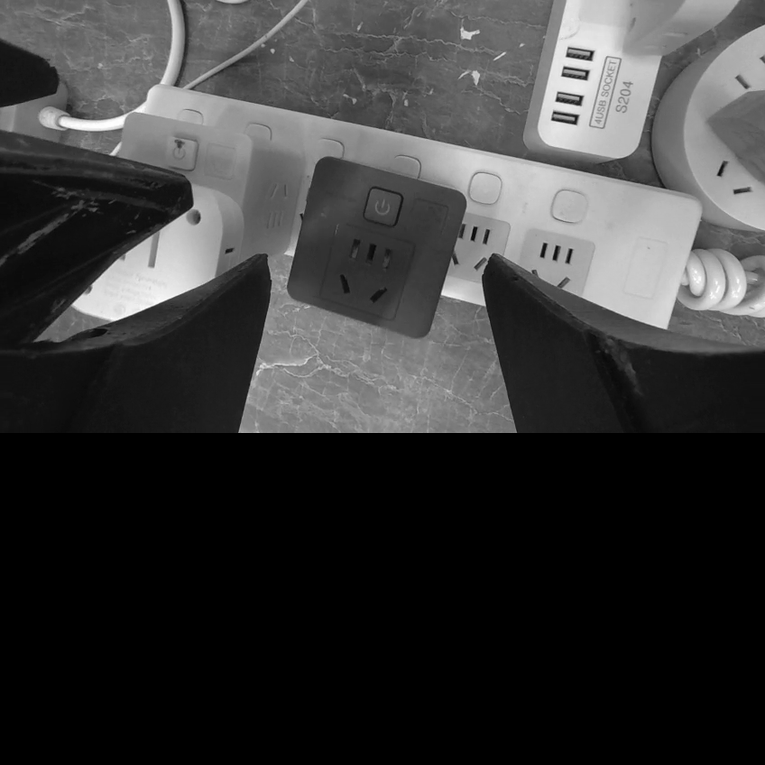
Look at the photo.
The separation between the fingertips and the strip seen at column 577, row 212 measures 0.11 m.
